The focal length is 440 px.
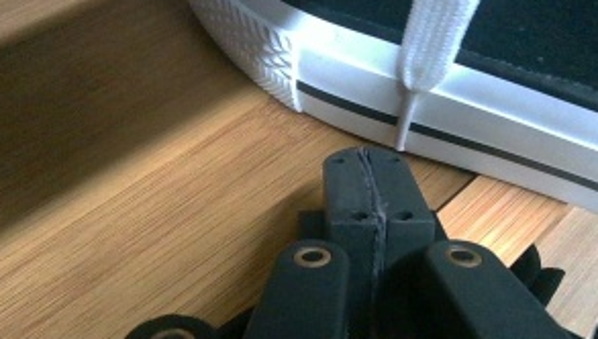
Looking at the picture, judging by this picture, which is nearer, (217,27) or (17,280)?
(17,280)

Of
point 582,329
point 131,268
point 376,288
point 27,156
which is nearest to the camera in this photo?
point 376,288

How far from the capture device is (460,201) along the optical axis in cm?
11.9

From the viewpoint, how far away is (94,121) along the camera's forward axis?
5.54 inches

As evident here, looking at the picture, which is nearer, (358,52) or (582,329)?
(358,52)

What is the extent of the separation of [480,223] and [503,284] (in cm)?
5.6

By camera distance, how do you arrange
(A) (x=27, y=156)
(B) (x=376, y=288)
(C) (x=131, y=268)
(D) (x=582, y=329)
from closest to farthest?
(B) (x=376, y=288), (C) (x=131, y=268), (A) (x=27, y=156), (D) (x=582, y=329)

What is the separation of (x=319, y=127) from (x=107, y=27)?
92 mm

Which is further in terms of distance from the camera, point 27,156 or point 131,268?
point 27,156

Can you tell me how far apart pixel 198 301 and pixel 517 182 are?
0.087m

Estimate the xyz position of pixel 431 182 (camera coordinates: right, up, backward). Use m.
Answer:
(0.037, -0.004, -0.123)

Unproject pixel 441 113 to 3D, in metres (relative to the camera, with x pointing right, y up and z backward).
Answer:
(0.037, 0.015, -0.113)

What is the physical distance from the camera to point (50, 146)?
136 mm

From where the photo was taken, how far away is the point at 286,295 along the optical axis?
63mm

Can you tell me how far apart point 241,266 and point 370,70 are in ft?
0.196

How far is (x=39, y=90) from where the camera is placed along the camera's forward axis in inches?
5.90

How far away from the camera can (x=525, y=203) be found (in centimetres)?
11.7

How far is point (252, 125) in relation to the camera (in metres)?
0.136

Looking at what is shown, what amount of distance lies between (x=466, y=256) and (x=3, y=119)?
144mm

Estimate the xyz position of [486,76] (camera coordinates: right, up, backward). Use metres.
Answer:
(0.046, 0.023, -0.105)

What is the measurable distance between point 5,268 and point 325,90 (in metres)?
0.094

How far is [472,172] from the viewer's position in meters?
0.124

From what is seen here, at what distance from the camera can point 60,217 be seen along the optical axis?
0.397 ft
